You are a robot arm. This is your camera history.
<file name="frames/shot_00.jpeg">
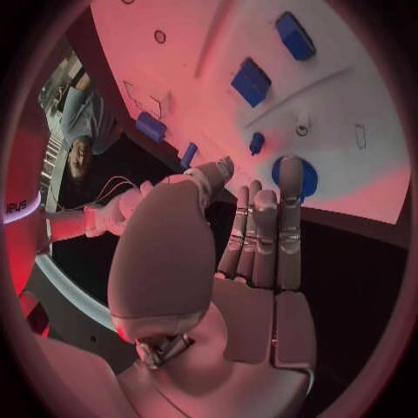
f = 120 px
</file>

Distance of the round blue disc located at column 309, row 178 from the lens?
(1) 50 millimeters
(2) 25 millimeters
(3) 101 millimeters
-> 3
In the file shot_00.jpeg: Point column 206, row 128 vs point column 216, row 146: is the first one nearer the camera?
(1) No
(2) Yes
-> 2
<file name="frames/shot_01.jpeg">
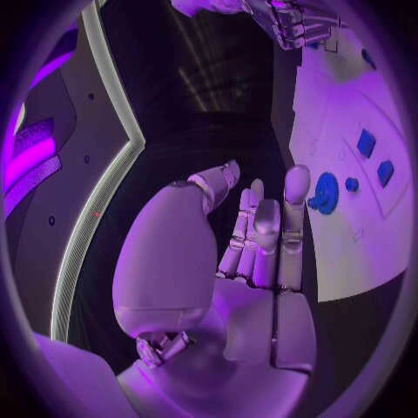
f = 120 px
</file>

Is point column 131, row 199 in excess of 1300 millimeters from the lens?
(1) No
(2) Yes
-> 1
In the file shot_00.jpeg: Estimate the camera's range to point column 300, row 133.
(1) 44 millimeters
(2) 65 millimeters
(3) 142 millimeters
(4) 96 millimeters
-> 2
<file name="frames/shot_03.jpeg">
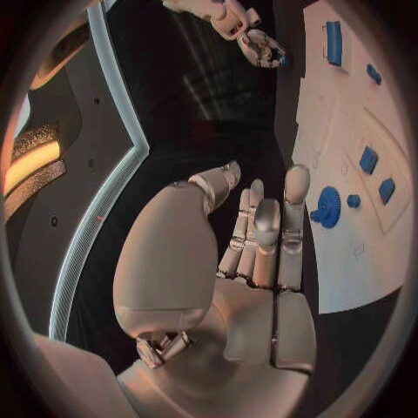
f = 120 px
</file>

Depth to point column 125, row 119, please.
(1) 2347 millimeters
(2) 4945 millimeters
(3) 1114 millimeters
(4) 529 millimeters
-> 3
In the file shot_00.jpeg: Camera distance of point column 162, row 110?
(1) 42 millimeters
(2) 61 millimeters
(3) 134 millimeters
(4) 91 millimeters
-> 3
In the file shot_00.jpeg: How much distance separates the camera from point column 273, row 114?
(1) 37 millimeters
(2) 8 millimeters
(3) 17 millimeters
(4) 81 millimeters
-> 4
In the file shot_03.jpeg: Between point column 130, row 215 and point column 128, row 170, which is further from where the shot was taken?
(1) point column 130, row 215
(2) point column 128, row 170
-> 2
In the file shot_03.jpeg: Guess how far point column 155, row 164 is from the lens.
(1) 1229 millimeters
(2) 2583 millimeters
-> 1
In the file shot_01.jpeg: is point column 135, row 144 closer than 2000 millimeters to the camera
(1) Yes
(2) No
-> 1
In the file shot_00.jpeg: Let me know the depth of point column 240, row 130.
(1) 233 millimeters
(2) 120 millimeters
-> 2
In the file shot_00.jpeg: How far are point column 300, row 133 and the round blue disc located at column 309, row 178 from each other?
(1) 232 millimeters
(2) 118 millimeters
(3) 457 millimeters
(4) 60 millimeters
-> 4
